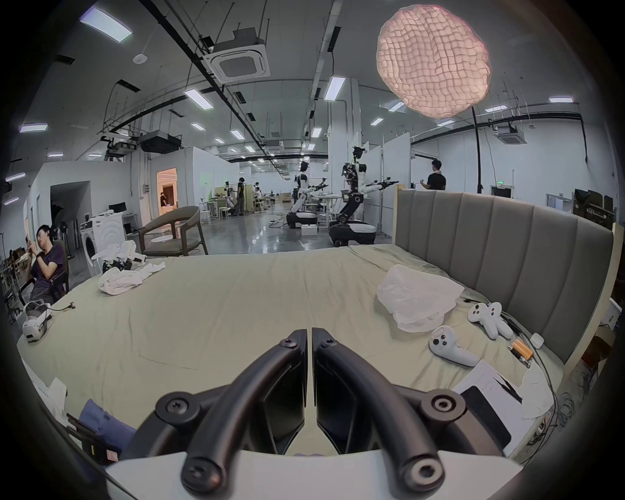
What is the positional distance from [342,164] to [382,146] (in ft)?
8.69

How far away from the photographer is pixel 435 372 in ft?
0.87

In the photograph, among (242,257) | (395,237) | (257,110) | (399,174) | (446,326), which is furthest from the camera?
(257,110)

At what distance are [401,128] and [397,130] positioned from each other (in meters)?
0.23

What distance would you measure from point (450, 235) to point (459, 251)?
81mm

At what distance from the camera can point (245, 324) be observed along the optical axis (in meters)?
0.44

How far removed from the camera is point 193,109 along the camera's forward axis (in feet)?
14.61

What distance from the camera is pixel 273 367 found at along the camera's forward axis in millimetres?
63

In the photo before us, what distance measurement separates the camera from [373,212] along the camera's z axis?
374.2 cm

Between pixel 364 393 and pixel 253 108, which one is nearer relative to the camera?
pixel 364 393

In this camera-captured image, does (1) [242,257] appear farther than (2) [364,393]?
Yes

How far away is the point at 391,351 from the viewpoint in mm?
345

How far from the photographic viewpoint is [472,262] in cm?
52.2

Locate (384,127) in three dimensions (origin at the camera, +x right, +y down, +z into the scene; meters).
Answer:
(3.017, -5.180, 6.322)

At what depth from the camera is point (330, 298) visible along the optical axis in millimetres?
563

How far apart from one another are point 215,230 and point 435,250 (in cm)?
504.1

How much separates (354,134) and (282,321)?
20.979ft

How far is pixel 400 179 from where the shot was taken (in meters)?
2.57

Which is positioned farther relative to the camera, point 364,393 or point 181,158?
point 181,158

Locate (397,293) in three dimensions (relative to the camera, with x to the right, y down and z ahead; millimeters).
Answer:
(230, 118, 461)

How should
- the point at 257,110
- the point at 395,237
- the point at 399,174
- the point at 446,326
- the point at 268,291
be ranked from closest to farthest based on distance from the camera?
the point at 446,326, the point at 268,291, the point at 395,237, the point at 399,174, the point at 257,110

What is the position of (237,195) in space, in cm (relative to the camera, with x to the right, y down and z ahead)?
(-291.1, -213.5, 660.6)

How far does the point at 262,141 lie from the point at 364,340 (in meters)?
8.54
